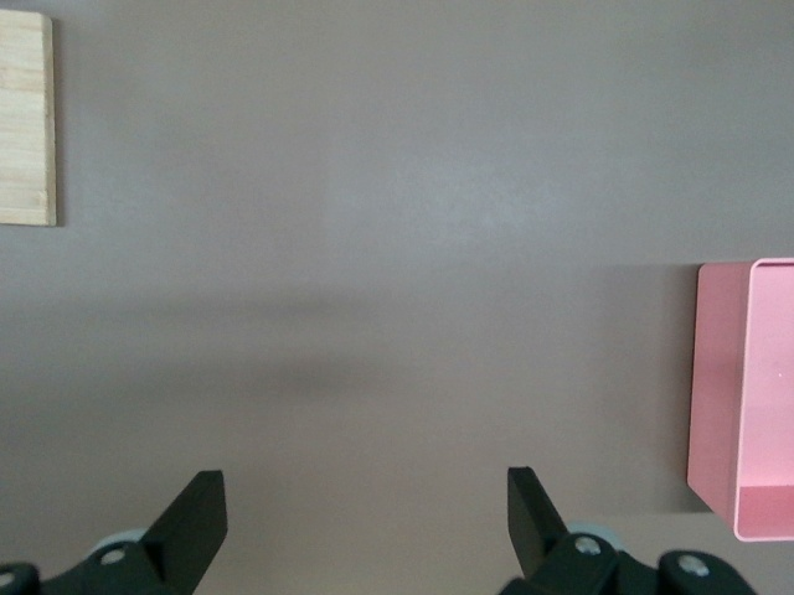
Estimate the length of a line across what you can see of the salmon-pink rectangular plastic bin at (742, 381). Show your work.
Real size ≈ 32.6 cm
Edge pixels: (741, 263), (741, 538)
Apparent size = 538 − 263 = 275 px
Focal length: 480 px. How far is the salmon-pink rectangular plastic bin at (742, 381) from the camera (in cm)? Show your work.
Distance = focal length × real size ÷ apparent size = 480 × 32.6 ÷ 275 = 56.9 cm
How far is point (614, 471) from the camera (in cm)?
63.7
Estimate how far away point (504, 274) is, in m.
0.60
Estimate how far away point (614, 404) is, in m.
0.63
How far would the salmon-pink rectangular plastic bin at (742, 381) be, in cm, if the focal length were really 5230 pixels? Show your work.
Distance = focal length × real size ÷ apparent size = 5230 × 32.6 ÷ 275 = 620.0 cm
